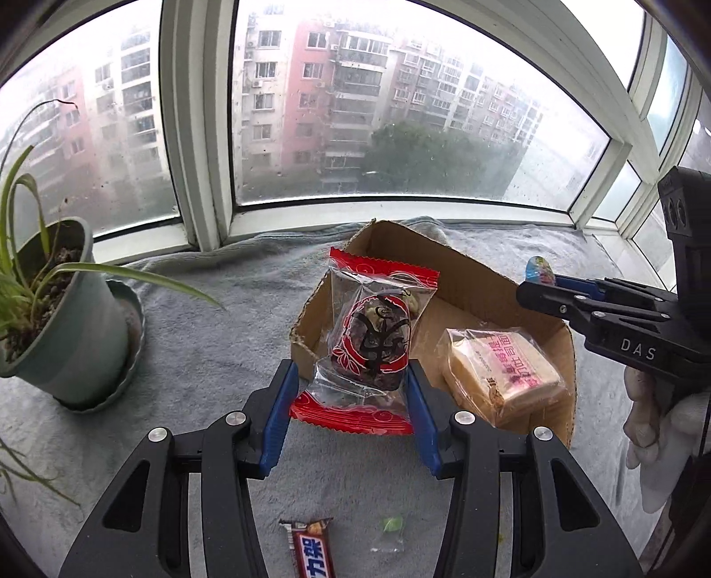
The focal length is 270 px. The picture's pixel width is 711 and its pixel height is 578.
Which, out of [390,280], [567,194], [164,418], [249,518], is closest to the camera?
[249,518]

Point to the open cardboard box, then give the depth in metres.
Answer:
(471, 285), 0.280 metres

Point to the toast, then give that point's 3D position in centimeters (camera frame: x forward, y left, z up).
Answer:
[502,369], at (19.2, -12.4, -6.0)

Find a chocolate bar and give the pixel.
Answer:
(311, 549)

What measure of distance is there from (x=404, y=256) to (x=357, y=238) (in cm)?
6.8

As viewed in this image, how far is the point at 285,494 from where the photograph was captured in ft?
0.532

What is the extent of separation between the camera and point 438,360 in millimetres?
224

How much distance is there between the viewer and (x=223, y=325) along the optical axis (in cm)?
24.0

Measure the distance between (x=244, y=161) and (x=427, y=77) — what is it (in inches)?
9.51

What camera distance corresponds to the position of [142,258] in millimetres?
258

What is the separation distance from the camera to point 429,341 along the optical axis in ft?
0.874

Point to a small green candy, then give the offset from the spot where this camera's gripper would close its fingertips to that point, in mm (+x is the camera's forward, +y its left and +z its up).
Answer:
(391,525), offset (19, -31, -137)

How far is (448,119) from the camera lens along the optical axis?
0.300m

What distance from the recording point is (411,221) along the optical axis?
14.36 inches

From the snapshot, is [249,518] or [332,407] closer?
[249,518]

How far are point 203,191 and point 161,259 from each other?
98mm

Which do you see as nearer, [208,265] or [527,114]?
[208,265]

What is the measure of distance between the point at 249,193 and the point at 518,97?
0.424 metres

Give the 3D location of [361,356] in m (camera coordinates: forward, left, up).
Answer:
(0.105, -0.004, -0.024)

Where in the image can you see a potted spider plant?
(58, 311)

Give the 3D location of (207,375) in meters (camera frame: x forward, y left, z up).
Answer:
(0.208, 0.124, -0.069)

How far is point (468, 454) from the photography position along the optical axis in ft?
0.189
